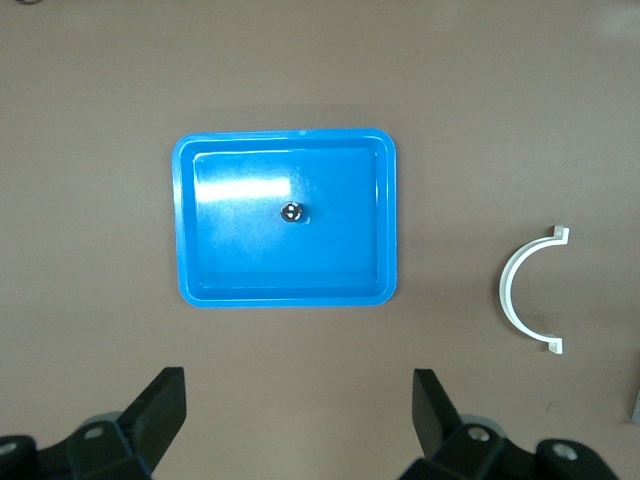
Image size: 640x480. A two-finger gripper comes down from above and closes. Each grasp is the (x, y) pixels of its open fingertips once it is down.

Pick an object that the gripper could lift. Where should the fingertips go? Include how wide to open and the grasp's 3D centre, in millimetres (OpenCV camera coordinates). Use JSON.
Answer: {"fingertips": [[489, 277], [519, 272]], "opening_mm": 47, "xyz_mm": [284, 47, 604]}

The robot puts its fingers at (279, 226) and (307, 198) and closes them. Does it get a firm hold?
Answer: Yes

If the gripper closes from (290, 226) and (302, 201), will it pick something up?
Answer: Yes

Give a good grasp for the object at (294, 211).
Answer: [[291, 195], [295, 227]]

